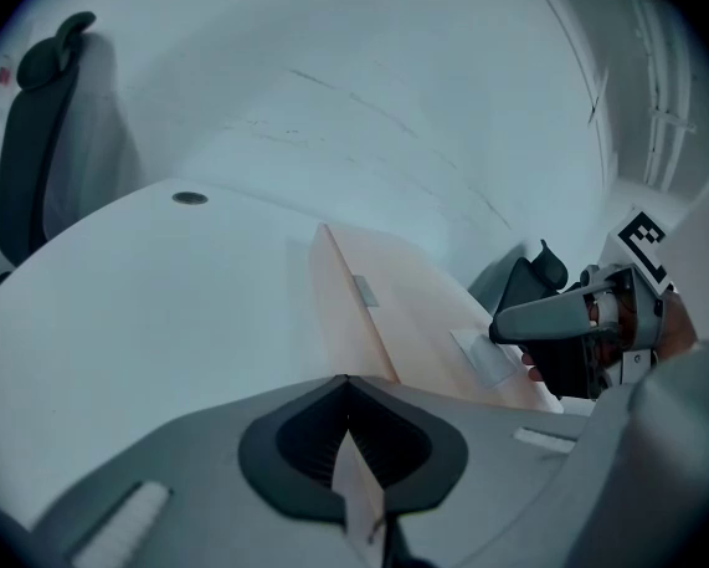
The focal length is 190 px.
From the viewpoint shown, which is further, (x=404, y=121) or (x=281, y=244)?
(x=404, y=121)

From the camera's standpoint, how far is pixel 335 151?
0.39 metres

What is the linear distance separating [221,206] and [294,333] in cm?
29.1

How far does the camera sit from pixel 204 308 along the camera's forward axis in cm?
14.8

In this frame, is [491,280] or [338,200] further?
[491,280]

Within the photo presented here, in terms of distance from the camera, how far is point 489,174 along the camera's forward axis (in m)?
0.53

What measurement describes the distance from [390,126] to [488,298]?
43.50 inches

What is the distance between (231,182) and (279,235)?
0.23 meters

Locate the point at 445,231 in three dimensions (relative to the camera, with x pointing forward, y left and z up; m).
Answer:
(0.633, -0.329, 0.190)

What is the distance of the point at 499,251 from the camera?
794 millimetres

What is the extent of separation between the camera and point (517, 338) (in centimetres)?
13.7

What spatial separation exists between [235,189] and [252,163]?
75mm

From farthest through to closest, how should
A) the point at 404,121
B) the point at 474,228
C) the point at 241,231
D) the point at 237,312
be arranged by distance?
1. the point at 474,228
2. the point at 404,121
3. the point at 241,231
4. the point at 237,312

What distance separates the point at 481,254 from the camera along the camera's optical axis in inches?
30.01

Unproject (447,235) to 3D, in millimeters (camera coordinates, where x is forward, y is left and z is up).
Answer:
(646, -345, 180)

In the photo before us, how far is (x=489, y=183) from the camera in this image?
0.55m

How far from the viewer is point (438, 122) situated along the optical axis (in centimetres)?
39.9
